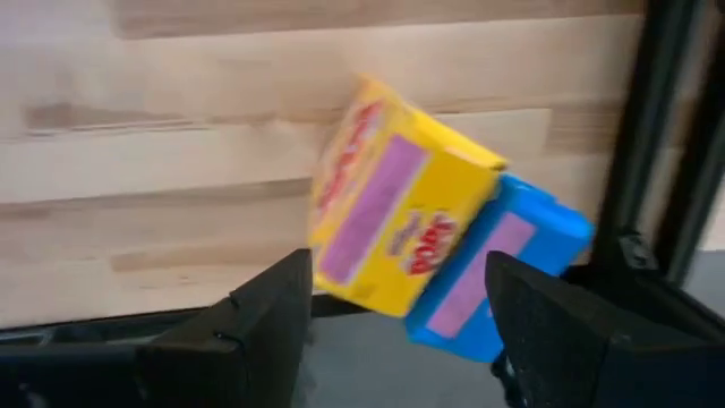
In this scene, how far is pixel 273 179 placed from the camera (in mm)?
243

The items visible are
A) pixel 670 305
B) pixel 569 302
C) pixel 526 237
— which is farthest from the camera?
pixel 670 305

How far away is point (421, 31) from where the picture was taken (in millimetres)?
216

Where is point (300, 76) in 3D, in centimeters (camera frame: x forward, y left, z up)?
(21.8, 4.1, 7.6)

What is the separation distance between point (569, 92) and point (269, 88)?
19.5 centimetres

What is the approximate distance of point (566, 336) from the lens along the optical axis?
68 millimetres

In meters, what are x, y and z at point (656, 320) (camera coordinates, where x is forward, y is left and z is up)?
(0.252, -0.198, -0.080)

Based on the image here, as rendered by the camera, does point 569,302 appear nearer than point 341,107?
Yes

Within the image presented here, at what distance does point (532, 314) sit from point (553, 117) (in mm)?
210

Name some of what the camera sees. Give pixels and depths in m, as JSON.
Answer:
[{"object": "light blue box", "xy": [542, 240], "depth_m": 0.134}, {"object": "yellow box", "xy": [395, 215], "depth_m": 0.131}]

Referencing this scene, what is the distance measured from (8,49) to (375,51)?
0.646 feet

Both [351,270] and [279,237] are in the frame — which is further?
[279,237]

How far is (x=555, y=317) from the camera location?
72mm

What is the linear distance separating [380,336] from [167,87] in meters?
0.249

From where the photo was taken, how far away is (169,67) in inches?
8.15

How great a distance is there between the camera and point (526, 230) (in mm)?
132

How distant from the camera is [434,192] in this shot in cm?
12.7

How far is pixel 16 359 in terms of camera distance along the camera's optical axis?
0.035 meters
